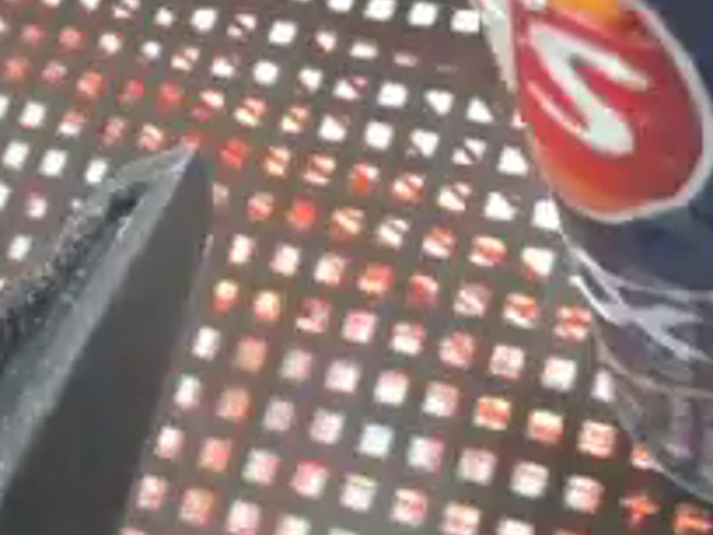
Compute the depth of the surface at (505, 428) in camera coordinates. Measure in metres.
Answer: 0.228 m.
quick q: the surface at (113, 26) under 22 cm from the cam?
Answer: nope
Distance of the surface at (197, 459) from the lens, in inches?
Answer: I'd say 9.8 in.
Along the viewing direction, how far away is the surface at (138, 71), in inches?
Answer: Roughly 11.3 in from the viewpoint.
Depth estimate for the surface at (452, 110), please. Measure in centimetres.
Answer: The camera is 25.7 cm from the surface at (452, 110).
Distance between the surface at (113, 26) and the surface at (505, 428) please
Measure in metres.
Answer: Looks like 0.143 m.
